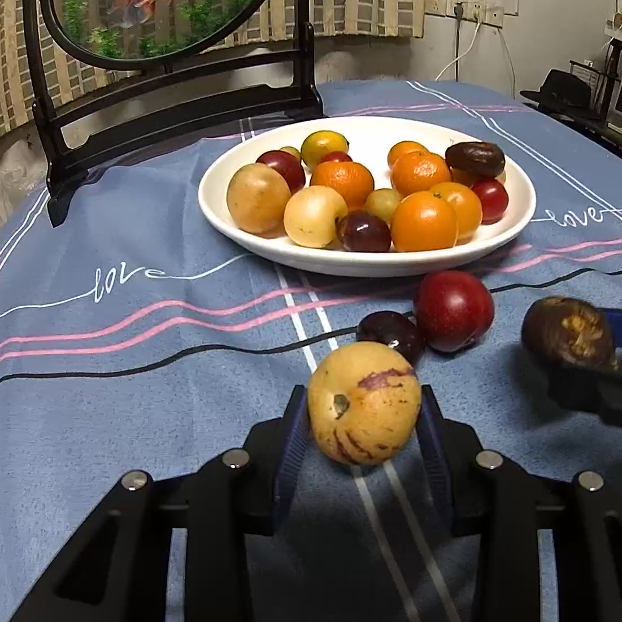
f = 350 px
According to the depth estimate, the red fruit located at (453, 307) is 153 mm from the camera.
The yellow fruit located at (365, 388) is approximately 37 mm in width.
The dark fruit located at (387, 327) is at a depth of 155 mm.
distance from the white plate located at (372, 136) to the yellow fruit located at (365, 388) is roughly 301 mm
